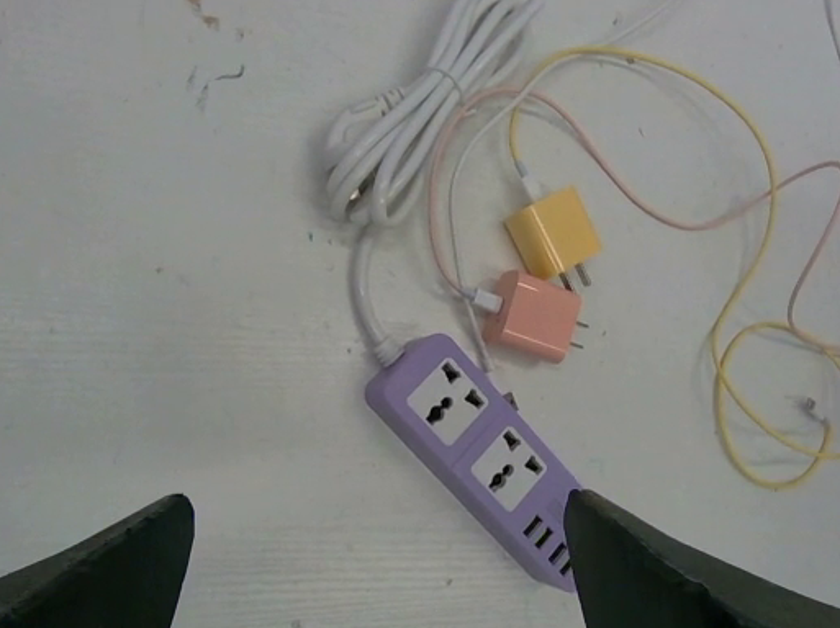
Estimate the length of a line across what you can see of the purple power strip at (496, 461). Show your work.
Actual span ≈ 5.3 cm
Endpoints: (458, 498), (531, 429)
Span in the image = √((531 - 458)² + (498 - 429)²) = 100 px
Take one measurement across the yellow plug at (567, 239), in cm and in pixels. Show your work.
Actual span ≈ 4.4 cm
Endpoints: (523, 262), (594, 227)
Span in the image = √((594 - 523)² + (262 - 227)²) = 79 px
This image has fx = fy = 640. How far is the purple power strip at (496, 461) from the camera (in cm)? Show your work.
Distance from the camera = focal length · actual span / span in the image = 640 · 5.3 / 100 = 33.9 cm
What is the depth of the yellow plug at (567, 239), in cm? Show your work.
Distance from the camera = focal length · actual span / span in the image = 640 · 4.4 / 79 = 35.6 cm
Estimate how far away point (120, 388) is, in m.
0.301
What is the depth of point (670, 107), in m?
0.421
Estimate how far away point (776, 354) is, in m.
0.445
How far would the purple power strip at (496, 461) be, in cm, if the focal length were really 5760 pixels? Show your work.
Distance from the camera = focal length · actual span / span in the image = 5760 · 5.3 / 100 = 305.3 cm
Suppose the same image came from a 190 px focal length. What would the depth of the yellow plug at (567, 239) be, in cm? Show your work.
Distance from the camera = focal length · actual span / span in the image = 190 · 4.4 / 79 = 10.6 cm
